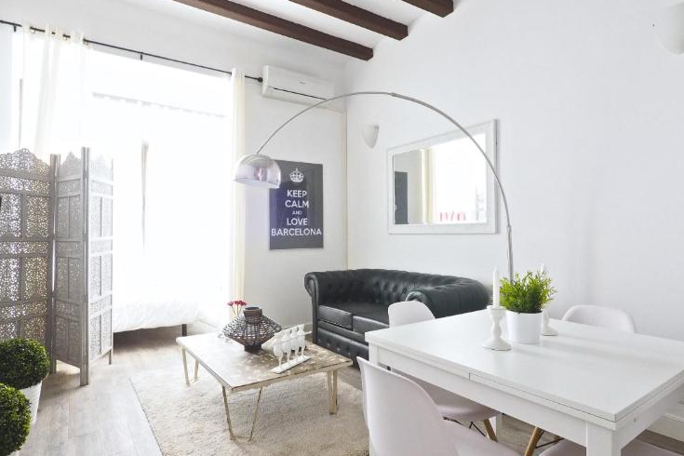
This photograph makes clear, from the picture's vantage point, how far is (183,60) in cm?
414

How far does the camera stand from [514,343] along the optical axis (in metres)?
1.67

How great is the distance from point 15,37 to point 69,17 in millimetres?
485

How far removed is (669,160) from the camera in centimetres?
252

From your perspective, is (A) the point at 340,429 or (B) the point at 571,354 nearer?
(B) the point at 571,354

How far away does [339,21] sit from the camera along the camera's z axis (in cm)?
429

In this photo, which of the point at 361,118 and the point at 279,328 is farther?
the point at 361,118

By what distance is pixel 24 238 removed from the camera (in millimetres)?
3148

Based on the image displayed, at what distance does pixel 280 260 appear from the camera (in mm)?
4754

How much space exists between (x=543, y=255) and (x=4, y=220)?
4231mm

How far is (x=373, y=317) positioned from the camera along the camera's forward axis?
135 inches

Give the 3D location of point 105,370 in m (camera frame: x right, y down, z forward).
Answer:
(-2.10, 1.27, 3.42)

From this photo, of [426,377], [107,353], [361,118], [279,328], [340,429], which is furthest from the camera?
[361,118]

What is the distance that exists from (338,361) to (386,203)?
2.33m

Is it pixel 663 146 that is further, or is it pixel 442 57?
pixel 442 57

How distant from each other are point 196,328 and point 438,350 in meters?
4.07

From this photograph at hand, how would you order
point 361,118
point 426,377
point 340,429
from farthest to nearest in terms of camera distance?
point 361,118
point 340,429
point 426,377

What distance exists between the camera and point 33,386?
2363 millimetres

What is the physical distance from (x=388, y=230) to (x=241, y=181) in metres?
2.18

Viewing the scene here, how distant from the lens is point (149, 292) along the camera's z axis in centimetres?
434

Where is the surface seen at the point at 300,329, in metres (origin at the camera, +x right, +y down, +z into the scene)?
(-0.30, 0.71, 2.76)

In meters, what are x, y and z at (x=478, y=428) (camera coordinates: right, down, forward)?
(0.85, 1.27, 2.57)

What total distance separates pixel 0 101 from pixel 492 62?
420 centimetres
